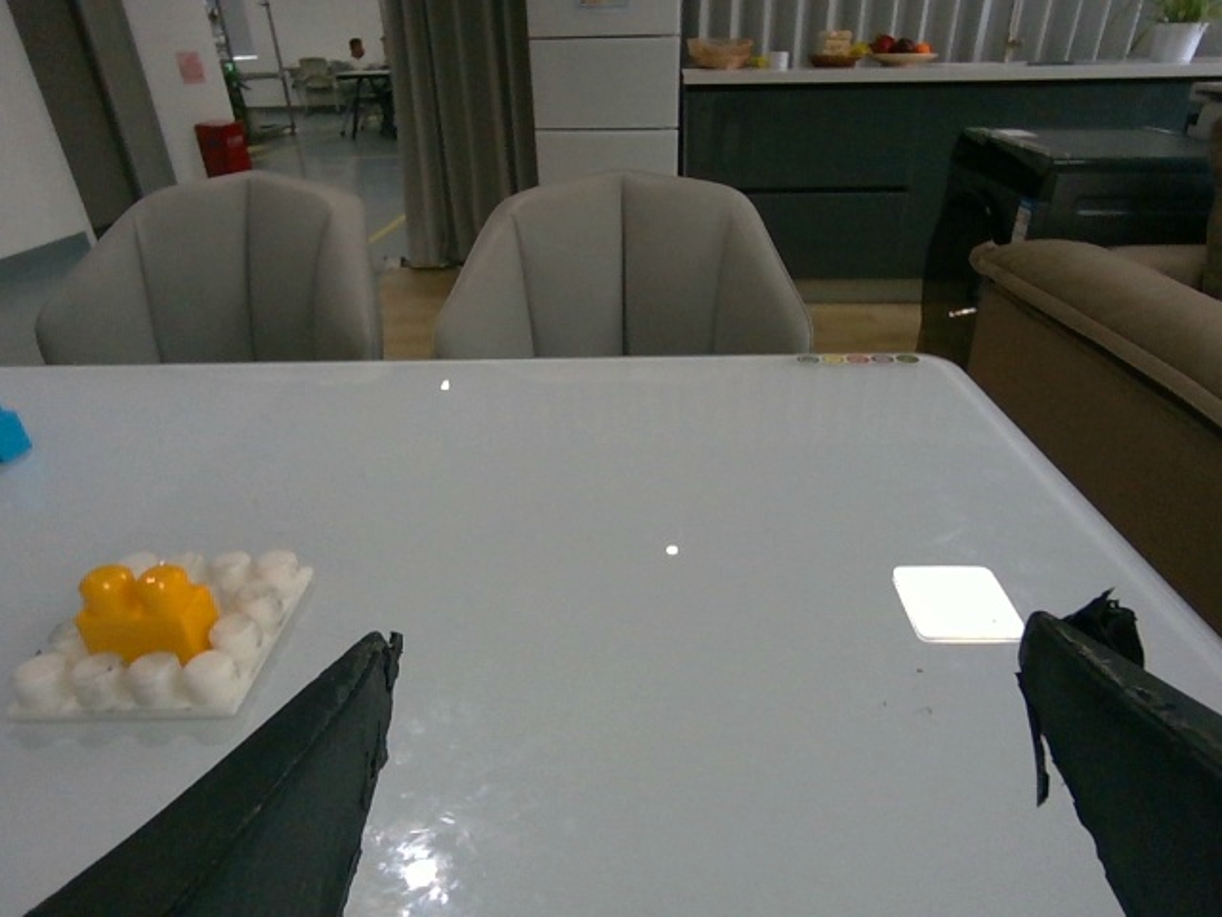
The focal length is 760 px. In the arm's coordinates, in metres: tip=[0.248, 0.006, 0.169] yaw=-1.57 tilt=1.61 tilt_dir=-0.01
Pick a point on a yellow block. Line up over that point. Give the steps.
Yellow block: at (159, 612)
Spot straight below the gripper: below the image
Gap right in the image ≈ -0.270 m
Gap up in the image ≈ 0.263 m
Image right, in the arm's axes = (cos(yaw), sin(yaw)) = (cos(-1.57), sin(-1.57)) = (0.001, -1.000)
Image up, in the arm's axes = (-sin(yaw), cos(yaw)) = (1.000, 0.001)
Move = gap right × image right + gap up × image up = -0.270 × (0.001, -1.000) + 0.263 × (1.000, 0.001) = (0.263, 0.270) m
Goal = tip + move = (0.248, 0.006) + (0.263, 0.270) = (0.511, 0.276) m
Distance to move = √(0.263² + 0.270²) = 0.377 m
Lined up before moving (within 0.02 m)? 0.377 ≥ 0.02, so no
